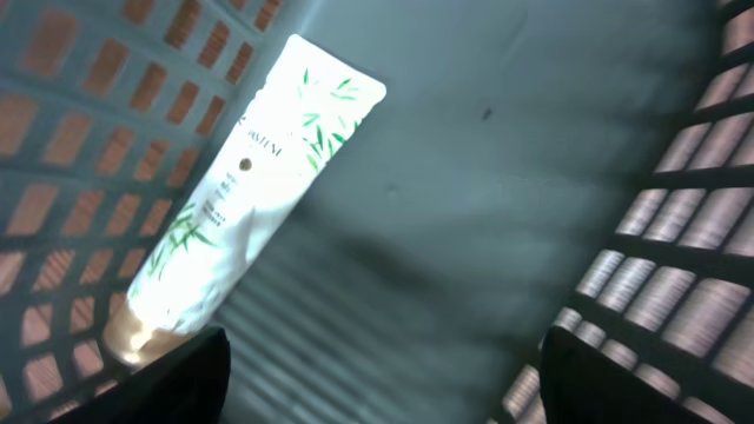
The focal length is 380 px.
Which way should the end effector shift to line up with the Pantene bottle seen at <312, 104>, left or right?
Left.

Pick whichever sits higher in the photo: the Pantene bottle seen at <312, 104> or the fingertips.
The Pantene bottle seen at <312, 104>.

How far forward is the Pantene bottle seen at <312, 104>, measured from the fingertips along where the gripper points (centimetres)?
15.5 centimeters.

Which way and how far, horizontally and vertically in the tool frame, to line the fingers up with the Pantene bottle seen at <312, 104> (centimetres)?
Left by 3.7 centimeters; up by 3.1 centimeters.

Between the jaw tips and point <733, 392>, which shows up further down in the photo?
Point <733, 392>.

